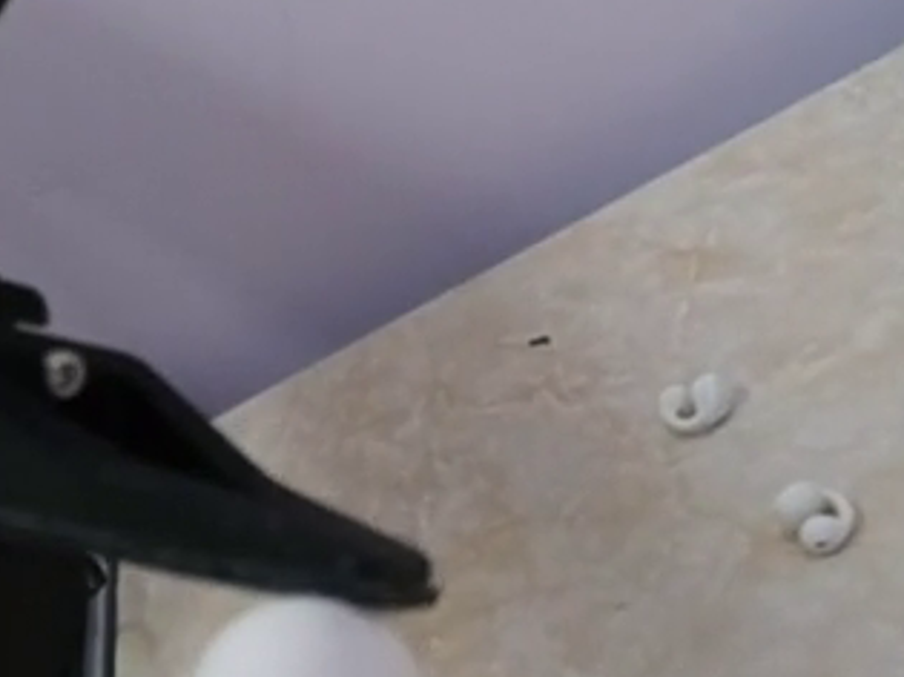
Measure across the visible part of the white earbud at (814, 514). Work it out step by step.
Physical size ≈ 2.8 cm
Endpoints: (784, 488), (847, 543)
Apparent size = √((847 − 784)² + (543 − 488)²) = 84 px
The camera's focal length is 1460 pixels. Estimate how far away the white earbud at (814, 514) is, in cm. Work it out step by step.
Distance = focal length × physical size / apparent size = 1460 × 2.8 / 84 = 48.7 cm
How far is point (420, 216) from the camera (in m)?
0.767
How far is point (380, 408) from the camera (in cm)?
67.6
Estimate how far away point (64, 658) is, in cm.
21.5
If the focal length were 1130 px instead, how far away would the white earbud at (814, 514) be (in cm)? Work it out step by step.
Distance = focal length × physical size / apparent size = 1130 × 2.8 / 84 = 37.7 cm
